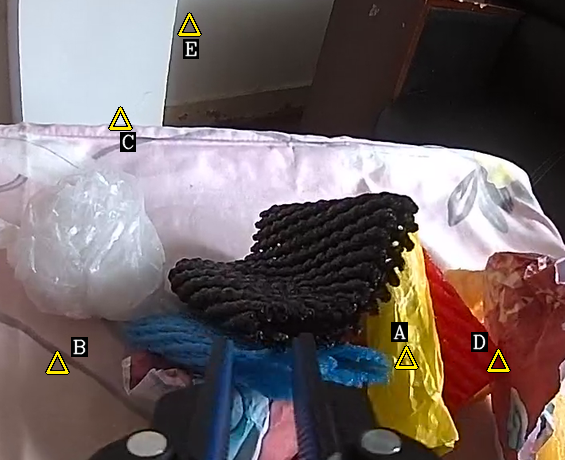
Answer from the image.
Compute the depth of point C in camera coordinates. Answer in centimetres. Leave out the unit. 83.4
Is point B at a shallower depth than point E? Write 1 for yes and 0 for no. 1
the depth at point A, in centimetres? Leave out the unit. 15.5
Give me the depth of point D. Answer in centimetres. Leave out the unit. 17.3
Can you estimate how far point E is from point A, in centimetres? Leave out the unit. 108.4
